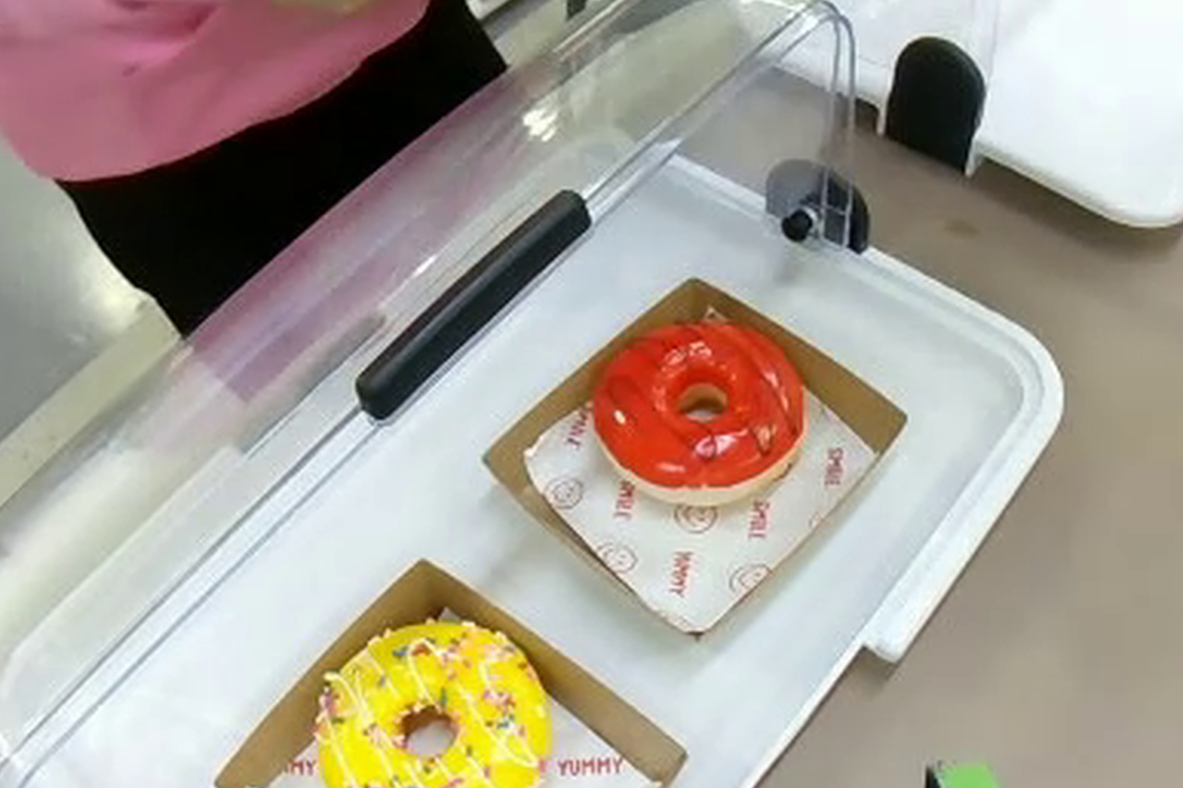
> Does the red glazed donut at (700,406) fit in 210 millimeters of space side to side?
Yes
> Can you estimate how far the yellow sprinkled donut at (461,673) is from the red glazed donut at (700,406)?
Around 164 millimeters, point to point.
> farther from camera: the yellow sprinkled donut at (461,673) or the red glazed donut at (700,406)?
The red glazed donut is farther.
